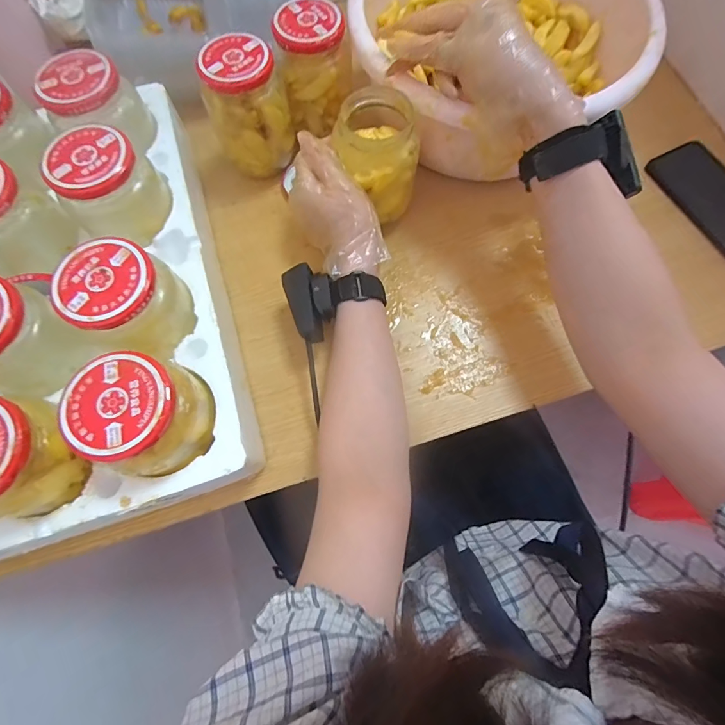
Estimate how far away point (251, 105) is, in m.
0.380
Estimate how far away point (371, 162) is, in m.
0.349
